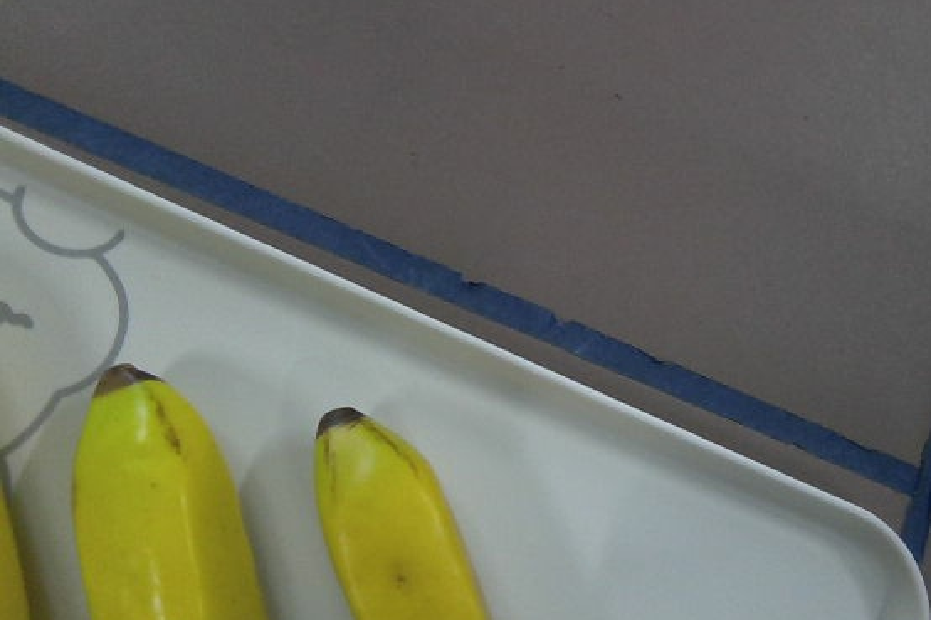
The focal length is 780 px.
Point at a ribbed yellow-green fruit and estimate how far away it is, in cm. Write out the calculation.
Location: (405, 572)
Edge pixels: (339, 581), (459, 537)
Apparent size = √((459 - 339)² + (581 - 537)²) = 128 px
Real size ≈ 3.1 cm
Distance from the camera = focal length · real size / apparent size = 780 · 3.1 / 128 = 18.9 cm
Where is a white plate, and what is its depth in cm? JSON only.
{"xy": [647, 560], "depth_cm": 23.1}
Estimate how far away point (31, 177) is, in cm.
21.7
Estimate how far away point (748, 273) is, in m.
0.257
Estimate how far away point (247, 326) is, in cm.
22.2
